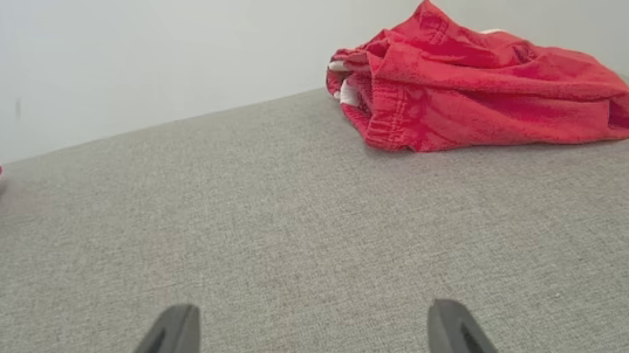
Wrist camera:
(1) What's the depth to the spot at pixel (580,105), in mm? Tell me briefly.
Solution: 313 millimeters, roughly.
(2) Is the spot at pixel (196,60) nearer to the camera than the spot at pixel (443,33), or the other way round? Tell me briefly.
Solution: The spot at pixel (443,33), it seems.
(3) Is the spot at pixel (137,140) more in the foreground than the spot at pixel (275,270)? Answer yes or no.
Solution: No
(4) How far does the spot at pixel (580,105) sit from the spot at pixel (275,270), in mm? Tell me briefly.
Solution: Estimated: 190 millimeters.
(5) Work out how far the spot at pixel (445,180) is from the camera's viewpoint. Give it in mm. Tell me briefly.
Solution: Somewhere near 298 millimeters.
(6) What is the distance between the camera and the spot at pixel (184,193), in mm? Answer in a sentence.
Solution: It's 323 millimeters away.
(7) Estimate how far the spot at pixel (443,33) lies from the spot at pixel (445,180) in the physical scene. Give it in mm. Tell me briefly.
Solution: About 83 millimeters apart.
